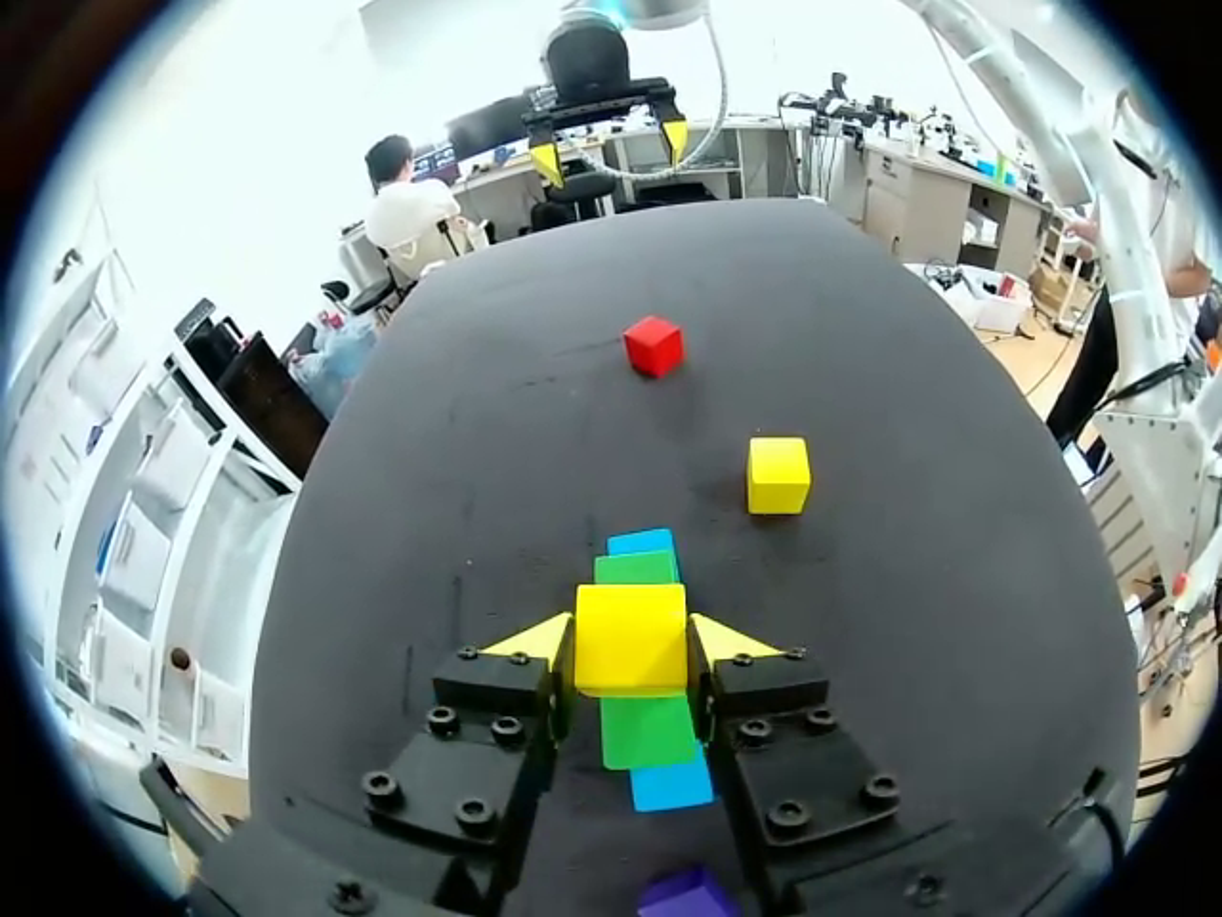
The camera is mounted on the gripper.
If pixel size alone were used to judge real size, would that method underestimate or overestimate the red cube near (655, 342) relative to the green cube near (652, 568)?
underestimate
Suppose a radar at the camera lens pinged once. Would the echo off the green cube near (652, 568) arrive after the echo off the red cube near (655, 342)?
no
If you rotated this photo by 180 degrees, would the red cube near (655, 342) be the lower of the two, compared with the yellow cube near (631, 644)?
yes
